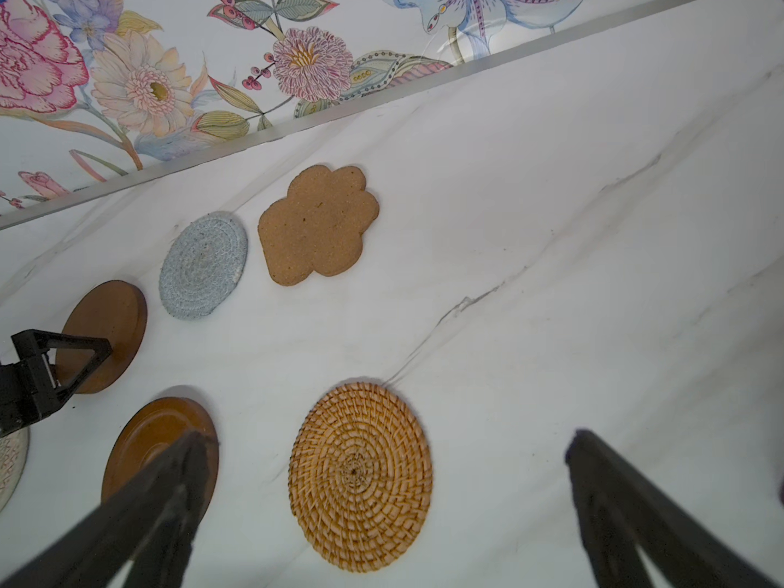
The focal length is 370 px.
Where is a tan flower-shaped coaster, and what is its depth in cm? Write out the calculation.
Position in the image: (315, 224)
Endpoints: (260, 237), (378, 205)
Size in the image = sqrt((378 - 260)**2 + (237 - 205)**2) = 122 px
True size ~ 12.3 cm
Distance from the camera = focal length * true size / size in the image = 370 * 12.3 / 122 = 37.3 cm
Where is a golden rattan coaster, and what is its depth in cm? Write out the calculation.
Position in the image: (358, 470)
Endpoints: (288, 477), (431, 477)
Size in the image = 431 - 288 = 143 px
True size ~ 10.6 cm
Distance from the camera = focal length * true size / size in the image = 370 * 10.6 / 143 = 27.4 cm
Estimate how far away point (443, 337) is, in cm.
27.8
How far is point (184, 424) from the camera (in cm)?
30.8
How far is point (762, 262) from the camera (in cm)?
23.4
